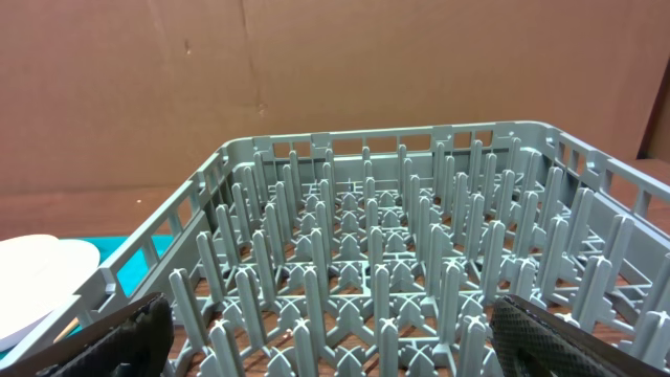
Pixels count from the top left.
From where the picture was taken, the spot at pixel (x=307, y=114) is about 58.7 centimetres away.
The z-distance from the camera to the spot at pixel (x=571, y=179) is 43.6 centimetres.
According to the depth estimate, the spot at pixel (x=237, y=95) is 57.8 centimetres from the camera.
